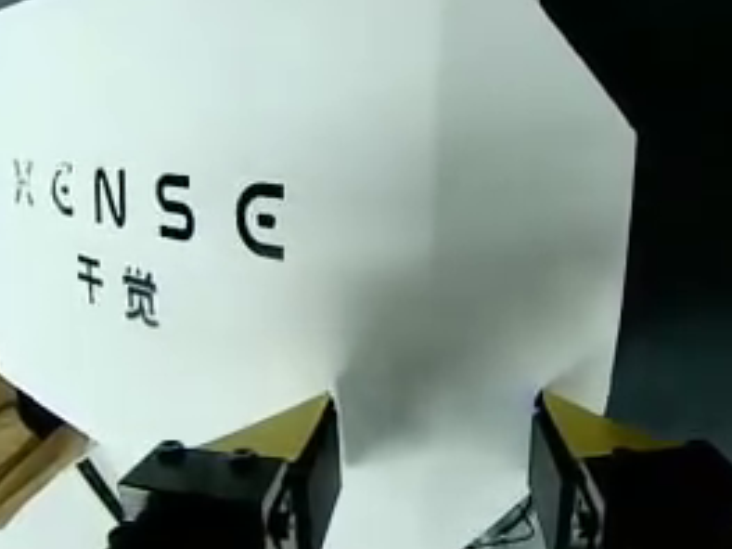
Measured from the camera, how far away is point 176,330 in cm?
15.2

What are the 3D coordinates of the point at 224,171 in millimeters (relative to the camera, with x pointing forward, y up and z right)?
(131, 23, -33)

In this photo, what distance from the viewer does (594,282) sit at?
11.3cm

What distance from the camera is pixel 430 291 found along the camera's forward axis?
11.8 cm

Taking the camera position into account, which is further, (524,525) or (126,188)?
(524,525)

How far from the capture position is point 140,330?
0.16m

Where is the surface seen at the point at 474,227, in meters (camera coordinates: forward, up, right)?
(0.111, 0.009, 0.021)

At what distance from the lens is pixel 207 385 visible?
149mm

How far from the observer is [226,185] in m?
0.13

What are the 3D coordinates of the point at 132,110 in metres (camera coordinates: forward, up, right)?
(0.142, 0.041, -0.063)

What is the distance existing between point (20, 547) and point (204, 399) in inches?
153.63

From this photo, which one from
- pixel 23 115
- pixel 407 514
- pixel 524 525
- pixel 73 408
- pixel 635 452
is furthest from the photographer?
pixel 524 525

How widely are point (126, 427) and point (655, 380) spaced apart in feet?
0.55

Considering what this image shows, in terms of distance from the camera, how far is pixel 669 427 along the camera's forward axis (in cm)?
16.1

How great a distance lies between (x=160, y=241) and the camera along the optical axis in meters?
0.15

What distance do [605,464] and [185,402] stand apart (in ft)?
0.38

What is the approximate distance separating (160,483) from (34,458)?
7.233 feet

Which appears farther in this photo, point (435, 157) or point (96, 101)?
point (96, 101)

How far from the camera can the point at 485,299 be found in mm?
116

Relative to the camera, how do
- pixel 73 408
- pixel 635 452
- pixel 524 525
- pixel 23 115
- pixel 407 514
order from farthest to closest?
pixel 524 525 > pixel 73 408 > pixel 23 115 > pixel 407 514 > pixel 635 452

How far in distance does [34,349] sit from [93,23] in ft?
0.43

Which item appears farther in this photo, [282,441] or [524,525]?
[524,525]

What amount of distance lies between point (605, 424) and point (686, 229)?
60 millimetres
